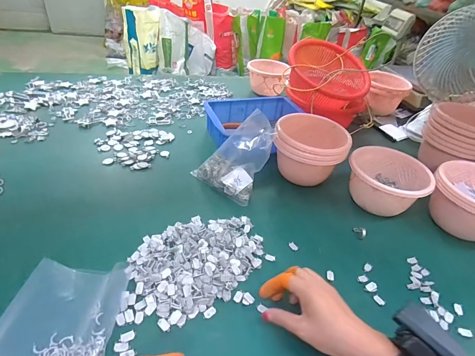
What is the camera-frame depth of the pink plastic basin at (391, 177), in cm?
56.4
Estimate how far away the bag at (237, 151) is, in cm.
56.6
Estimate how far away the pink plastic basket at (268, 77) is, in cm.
96.8
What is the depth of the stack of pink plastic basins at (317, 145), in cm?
62.3
